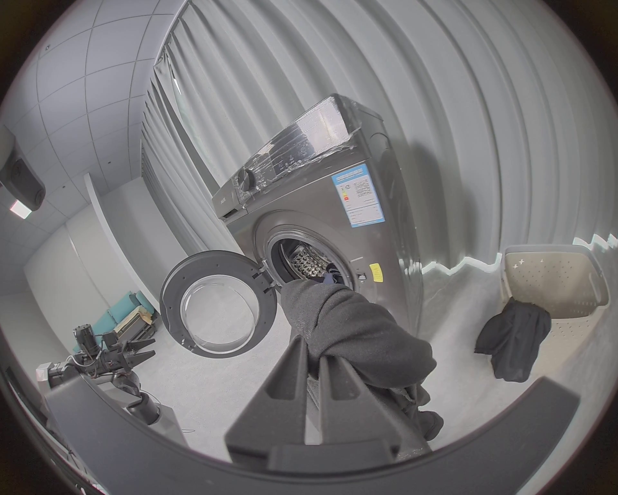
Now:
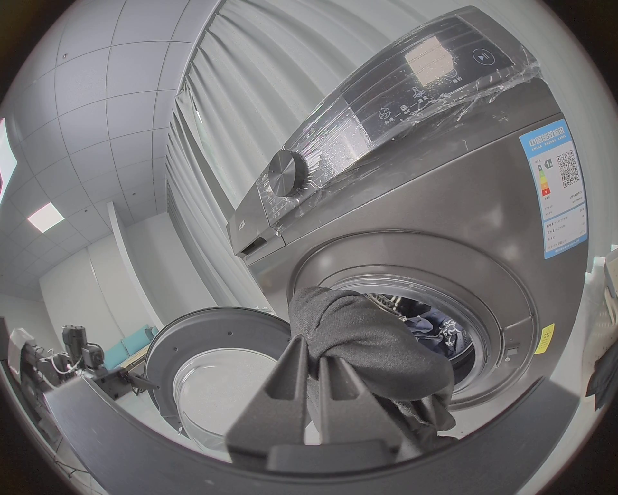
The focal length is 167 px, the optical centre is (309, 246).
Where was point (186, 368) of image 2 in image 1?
[190, 290]
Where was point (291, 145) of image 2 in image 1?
[248, 166]
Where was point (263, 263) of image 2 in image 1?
[237, 224]
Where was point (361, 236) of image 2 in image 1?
[280, 211]
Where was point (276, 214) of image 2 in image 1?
[242, 197]
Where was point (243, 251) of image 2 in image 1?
[224, 216]
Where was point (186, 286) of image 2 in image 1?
[165, 249]
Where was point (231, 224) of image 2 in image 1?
[215, 198]
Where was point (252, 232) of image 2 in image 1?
[230, 205]
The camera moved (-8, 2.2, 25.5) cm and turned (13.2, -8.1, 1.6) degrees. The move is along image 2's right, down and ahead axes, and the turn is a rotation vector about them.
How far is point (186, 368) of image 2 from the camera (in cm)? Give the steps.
Match in image 1: (190, 290)
Lens distortion: too large to triangulate
Estimated depth ≈ 26.0 cm
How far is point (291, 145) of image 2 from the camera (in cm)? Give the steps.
Match in image 1: (248, 166)
Lens distortion: too large to triangulate
Estimated depth ≈ 19.5 cm
